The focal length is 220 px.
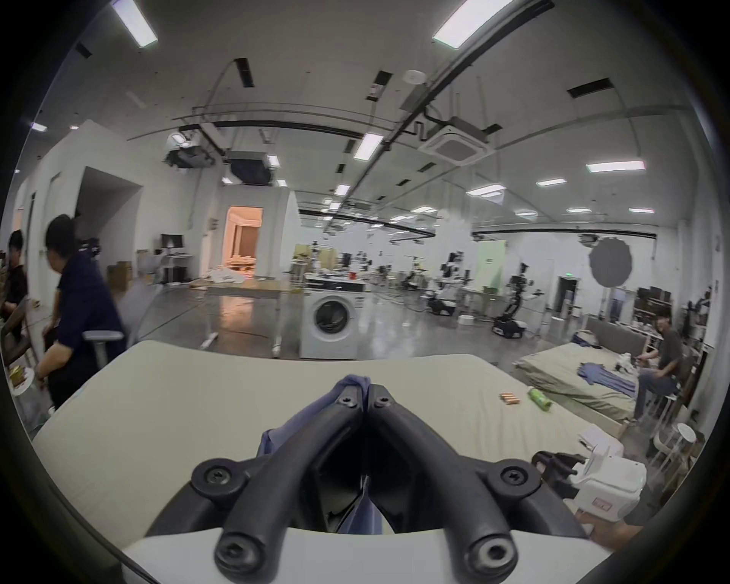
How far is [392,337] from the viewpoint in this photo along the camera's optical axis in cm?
319.9

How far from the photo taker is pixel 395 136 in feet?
11.334

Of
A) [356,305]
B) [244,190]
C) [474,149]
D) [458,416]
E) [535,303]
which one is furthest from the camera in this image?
[244,190]

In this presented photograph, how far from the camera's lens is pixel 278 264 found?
20.717ft

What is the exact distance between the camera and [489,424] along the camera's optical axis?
60.2 centimetres

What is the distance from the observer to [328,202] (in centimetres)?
850.6

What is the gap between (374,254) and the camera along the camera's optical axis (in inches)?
324.17

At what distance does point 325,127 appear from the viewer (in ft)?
11.520

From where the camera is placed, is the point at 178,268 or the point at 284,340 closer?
the point at 284,340

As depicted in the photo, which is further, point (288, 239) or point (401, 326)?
point (288, 239)

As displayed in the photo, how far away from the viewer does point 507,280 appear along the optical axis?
4669 millimetres

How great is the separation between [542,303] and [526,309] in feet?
1.381

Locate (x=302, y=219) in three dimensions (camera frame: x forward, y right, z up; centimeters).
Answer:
(774.1, -242.9, 278.9)

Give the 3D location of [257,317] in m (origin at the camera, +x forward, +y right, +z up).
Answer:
(3.180, -1.728, -0.402)

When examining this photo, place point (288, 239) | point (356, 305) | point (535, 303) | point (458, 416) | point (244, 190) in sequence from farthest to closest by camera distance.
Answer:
point (288, 239) → point (244, 190) → point (535, 303) → point (356, 305) → point (458, 416)

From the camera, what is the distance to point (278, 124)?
325.7cm

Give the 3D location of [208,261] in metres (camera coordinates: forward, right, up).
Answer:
(5.448, -4.815, 0.949)

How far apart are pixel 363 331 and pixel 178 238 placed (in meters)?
5.259

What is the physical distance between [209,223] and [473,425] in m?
7.136

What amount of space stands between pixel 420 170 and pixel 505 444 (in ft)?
30.905

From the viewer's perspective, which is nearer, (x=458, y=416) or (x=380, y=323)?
(x=458, y=416)

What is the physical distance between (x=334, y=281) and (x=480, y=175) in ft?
26.508

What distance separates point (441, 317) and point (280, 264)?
16.248ft
